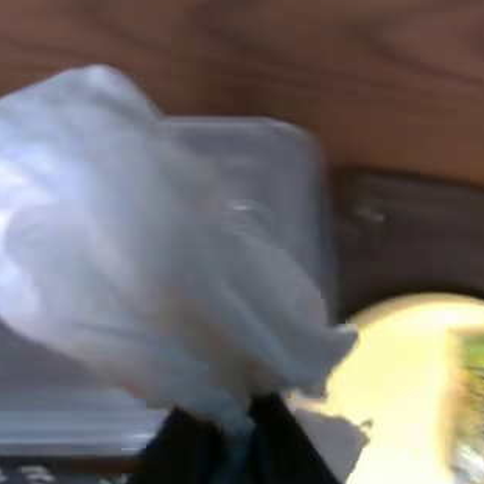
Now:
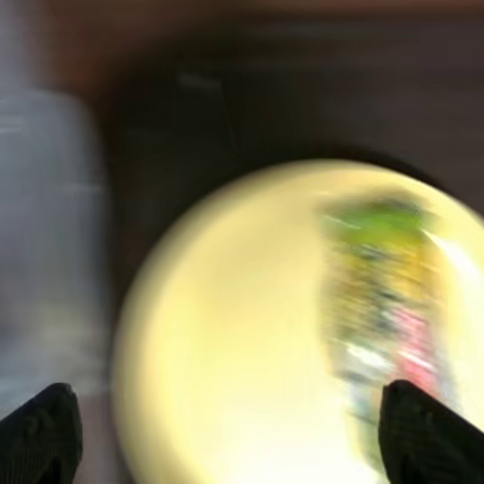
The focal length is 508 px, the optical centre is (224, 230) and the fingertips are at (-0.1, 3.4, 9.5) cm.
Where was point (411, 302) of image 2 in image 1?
out of view
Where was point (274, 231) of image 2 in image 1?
[414, 343]
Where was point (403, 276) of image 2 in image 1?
out of view
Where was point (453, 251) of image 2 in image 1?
out of view
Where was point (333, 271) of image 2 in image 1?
[456, 383]
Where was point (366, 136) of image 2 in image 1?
out of view
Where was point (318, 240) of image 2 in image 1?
[446, 356]
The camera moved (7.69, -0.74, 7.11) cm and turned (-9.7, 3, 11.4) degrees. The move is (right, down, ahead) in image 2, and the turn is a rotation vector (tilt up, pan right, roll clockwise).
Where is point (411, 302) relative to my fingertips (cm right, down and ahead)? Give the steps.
Match in image 1: out of view, so can't triangulate
Estimated depth ≈ 23.3 cm
Right of the camera = (x - centre x) * depth / focal length = (411 - 224) * 23.3 / 508 = 8.6 cm
Down from the camera = (y - centre y) * depth / focal length = (302 - 230) * 23.3 / 508 = 3.3 cm
From the fingertips = (right, down, depth) - fingertips = (8.6, 3.3, 23.3) - (-0.1, 3.4, 9.5) = (8.7, -0.1, 13.8) cm
Would the fingertips close on that exact spot? no
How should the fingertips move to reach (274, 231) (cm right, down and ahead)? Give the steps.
Match in image 1: (414, 343)
Lens distortion: small
Corrected for the turn = (414, 343) rotated by (9.7, -3, -11.4) degrees = (391, 219)
Disparity in x = 391 - 274 = 117 px
Pixels from centre = 391 - 224 = 167 px
Depth = (focal length * move right - pixels from centre * move ahead) / disparity = (508 * 7.69 - 167 * 7.11) / 117 = (3906.52 - 1187.37) / 117 = 2719.15 / 117 = 23.2 cm
Right of the camera = (x - centre x) * depth / focal length = (274 - 224) * 23.2 / 508 = 2.3 cm
Down from the camera = (y - centre y) * depth / focal length = (231 - 230) * 23.2 / 508 = 0.0 cm
From the fingertips = (right, down, depth) - fingertips = (2.3, 0.0, 23.2) - (-0.1, 3.4, 9.5) = (2.4, -3.4, 13.7) cm
Would the fingertips close on that exact spot? no
